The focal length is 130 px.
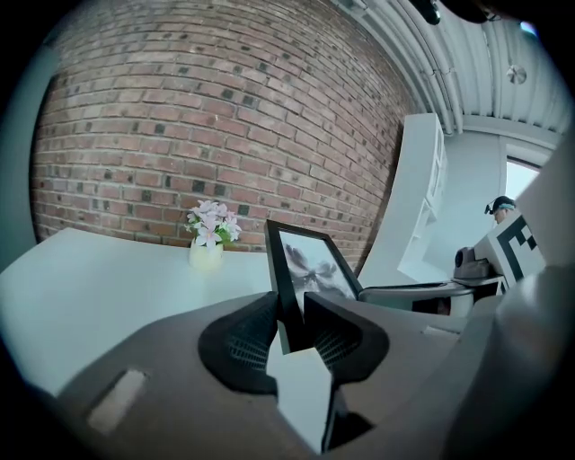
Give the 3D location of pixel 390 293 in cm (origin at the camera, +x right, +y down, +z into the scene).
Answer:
(8.7, 5.8, 9.4)

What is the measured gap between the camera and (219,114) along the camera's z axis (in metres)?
0.352

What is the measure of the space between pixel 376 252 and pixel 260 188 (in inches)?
35.77

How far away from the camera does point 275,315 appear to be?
0.102 meters

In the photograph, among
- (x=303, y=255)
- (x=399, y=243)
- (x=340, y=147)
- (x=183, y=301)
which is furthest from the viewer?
(x=399, y=243)

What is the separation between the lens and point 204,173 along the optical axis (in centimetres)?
40.4

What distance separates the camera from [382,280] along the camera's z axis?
32.05 inches

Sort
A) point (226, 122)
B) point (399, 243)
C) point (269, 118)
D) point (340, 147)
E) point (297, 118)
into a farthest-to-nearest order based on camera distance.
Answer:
point (399, 243)
point (340, 147)
point (297, 118)
point (269, 118)
point (226, 122)

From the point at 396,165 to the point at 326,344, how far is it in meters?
1.300

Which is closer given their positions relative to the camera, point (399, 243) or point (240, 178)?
point (240, 178)

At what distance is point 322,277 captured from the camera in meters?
0.141

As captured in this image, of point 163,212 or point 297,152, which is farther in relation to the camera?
point 297,152

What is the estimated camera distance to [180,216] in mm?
409

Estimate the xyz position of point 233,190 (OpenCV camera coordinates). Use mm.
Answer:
(-208, -132, 468)

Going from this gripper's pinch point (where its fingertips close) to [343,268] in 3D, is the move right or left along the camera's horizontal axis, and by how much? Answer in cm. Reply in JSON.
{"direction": "right", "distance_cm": 5.9}

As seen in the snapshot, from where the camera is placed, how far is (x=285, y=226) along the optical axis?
173mm

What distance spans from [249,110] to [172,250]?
22.27 inches

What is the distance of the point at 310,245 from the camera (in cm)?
16.8

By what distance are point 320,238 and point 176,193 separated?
19.37 inches

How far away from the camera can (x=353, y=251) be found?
0.939 metres

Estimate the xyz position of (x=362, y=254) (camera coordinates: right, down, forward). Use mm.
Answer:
(596, 230, 1019)

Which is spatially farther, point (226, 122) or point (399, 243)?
point (399, 243)

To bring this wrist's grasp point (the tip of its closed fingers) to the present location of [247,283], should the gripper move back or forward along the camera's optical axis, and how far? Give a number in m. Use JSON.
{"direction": "forward", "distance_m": 0.254}

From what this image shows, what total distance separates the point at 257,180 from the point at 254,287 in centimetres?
37.8

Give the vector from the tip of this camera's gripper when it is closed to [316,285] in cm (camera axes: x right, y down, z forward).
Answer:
(2.0, 0.8, 2.3)

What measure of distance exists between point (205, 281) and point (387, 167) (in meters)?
1.230

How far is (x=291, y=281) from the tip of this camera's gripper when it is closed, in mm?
16
